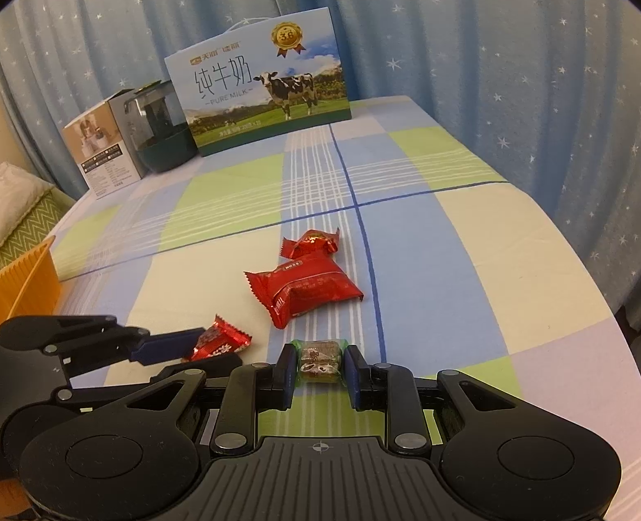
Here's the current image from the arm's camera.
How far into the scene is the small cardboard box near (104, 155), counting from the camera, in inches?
18.3 inches from the camera.
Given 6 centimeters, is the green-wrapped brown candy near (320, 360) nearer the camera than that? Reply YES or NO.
NO.
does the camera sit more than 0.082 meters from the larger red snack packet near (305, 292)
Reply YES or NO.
YES.
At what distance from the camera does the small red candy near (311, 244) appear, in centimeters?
23.0 centimeters.
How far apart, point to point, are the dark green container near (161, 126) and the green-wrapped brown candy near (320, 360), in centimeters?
~53.1 centimeters
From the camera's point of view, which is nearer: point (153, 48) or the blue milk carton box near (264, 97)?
The blue milk carton box near (264, 97) is nearer the lens.
